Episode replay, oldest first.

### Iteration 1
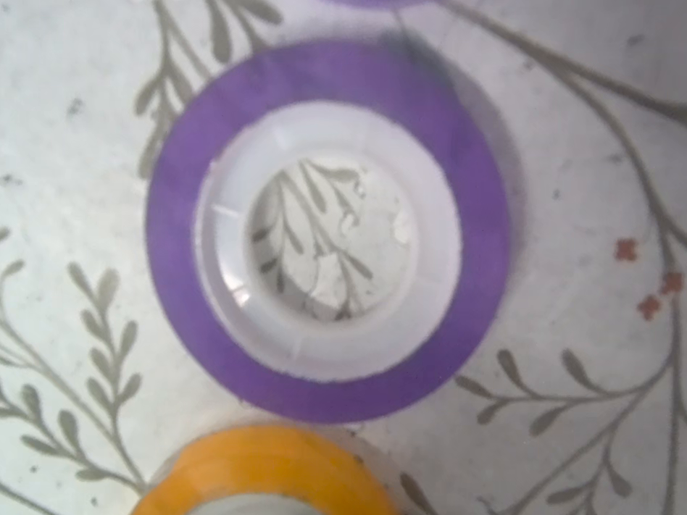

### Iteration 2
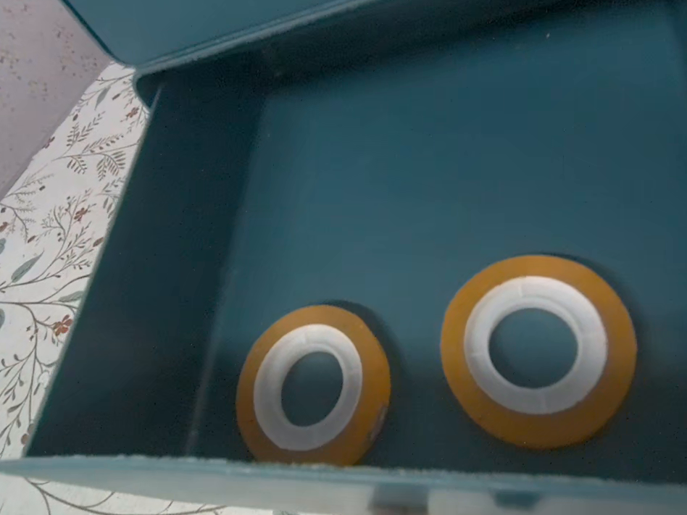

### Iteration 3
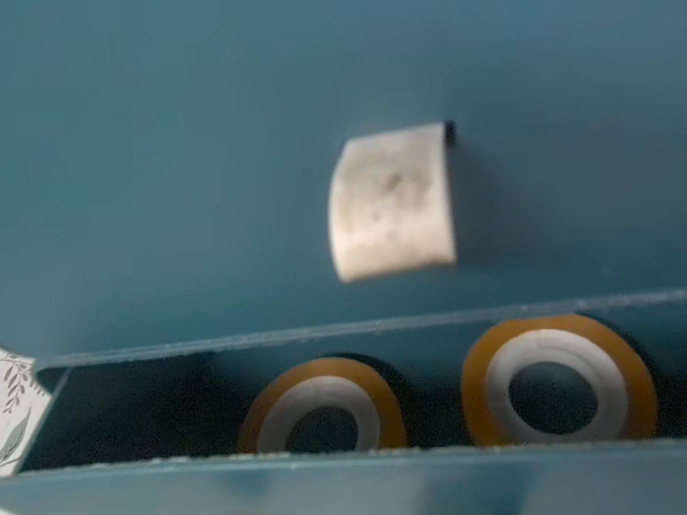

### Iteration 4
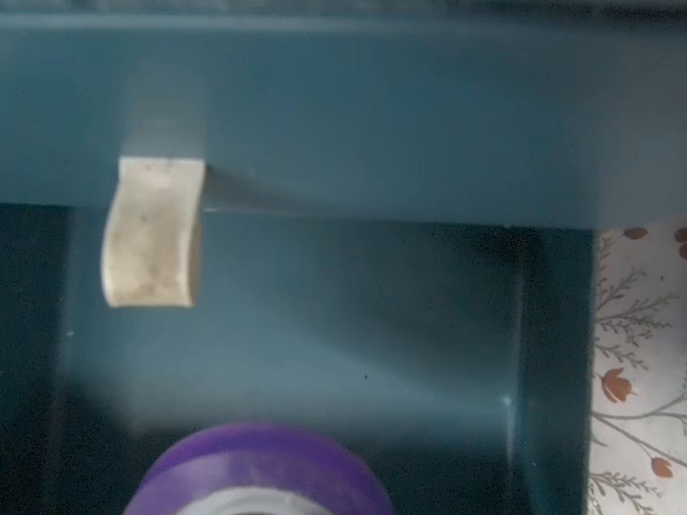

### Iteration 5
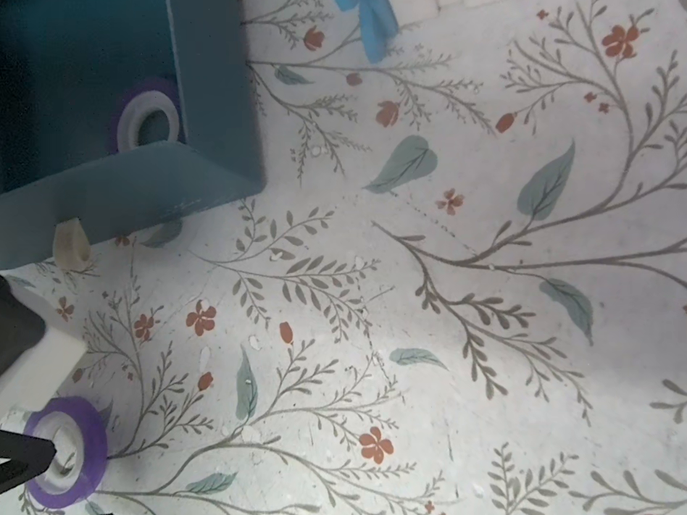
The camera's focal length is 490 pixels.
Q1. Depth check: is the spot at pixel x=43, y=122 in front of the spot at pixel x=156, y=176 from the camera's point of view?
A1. no

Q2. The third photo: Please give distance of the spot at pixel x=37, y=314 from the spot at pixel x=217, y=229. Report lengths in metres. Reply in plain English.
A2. The vector from the spot at pixel x=37, y=314 to the spot at pixel x=217, y=229 has a length of 0.05 m.

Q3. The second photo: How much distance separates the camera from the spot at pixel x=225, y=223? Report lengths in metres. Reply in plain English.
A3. Measured from the camera, the spot at pixel x=225, y=223 is 0.19 m away.

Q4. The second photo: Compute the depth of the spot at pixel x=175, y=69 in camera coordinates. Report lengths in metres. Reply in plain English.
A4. From where the picture was taken, the spot at pixel x=175, y=69 is about 0.18 m away.

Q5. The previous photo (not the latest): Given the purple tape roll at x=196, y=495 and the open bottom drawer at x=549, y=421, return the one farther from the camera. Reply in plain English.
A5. Comparing how far the purple tape roll at x=196, y=495 and the open bottom drawer at x=549, y=421 are from the camera, the farther is the open bottom drawer.

